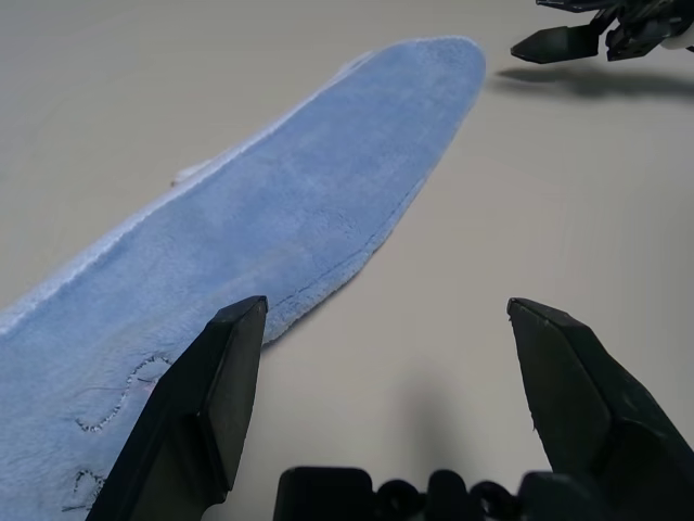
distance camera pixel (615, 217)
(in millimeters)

244 millimeters.

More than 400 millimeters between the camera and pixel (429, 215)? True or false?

False.

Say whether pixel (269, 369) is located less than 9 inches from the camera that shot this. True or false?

True.

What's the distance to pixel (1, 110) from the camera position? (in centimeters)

29.0 centimeters.

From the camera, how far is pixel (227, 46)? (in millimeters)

377 millimeters.

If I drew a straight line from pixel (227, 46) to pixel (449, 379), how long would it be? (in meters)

0.348 meters.

